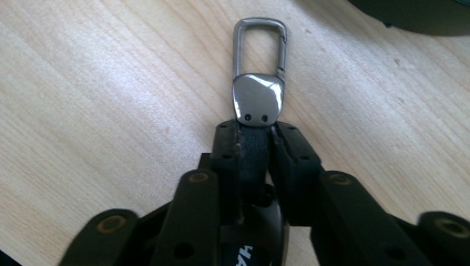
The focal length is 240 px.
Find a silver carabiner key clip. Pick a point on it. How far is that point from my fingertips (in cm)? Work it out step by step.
Where the fingertips would meet: pixel (253, 146), depth ≈ 11.2 cm
Silver carabiner key clip: pixel (258, 88), depth ≈ 8.2 cm
Ahead = object depth - fingertip depth = 8.2 - 11.2 = -3.0 cm
Right of the fingertips ≈ -0.1 cm
Down from the fingertips ≈ -2.2 cm
Distance = sqrt(ahead^2 + right^2 + down^2) = sqrt((-3.0)^2 + (-0.1)^2 + (-2.2)^2) = 3.7 cm
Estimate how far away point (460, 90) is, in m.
0.103
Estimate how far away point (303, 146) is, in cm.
7.8
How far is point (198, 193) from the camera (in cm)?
6.4
